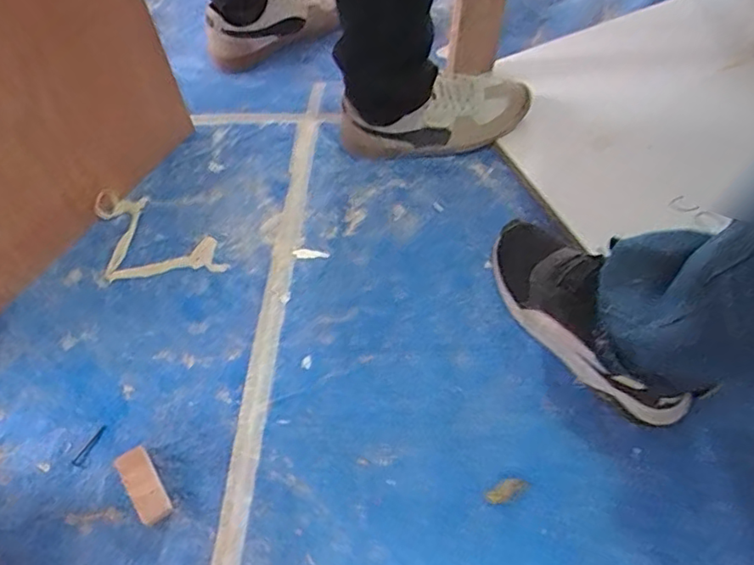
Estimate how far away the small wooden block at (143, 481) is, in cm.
59.4
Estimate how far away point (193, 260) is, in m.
0.75
